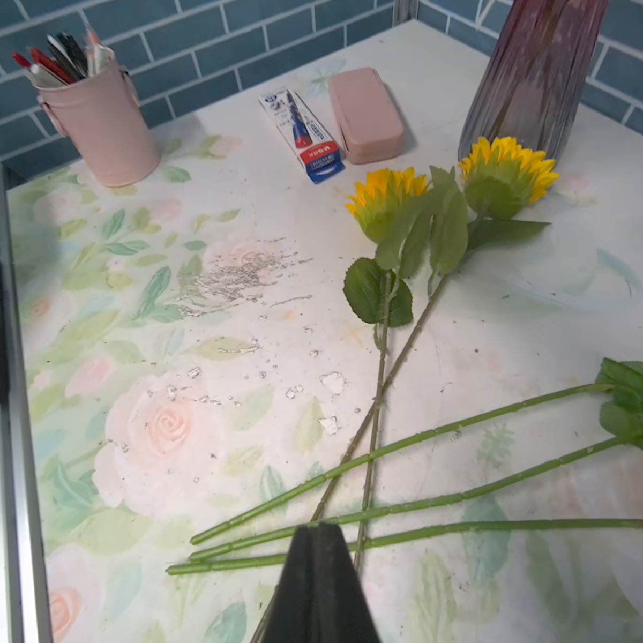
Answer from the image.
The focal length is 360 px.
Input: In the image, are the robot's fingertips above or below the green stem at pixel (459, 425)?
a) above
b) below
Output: b
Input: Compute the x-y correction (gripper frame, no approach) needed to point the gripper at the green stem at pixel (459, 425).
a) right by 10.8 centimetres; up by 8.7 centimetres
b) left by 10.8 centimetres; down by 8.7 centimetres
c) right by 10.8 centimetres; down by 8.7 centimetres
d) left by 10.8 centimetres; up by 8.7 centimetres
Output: c
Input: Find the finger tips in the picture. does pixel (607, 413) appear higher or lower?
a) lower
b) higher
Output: b
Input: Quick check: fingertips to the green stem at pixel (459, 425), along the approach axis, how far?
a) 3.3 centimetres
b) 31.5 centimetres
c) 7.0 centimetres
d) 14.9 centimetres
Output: d
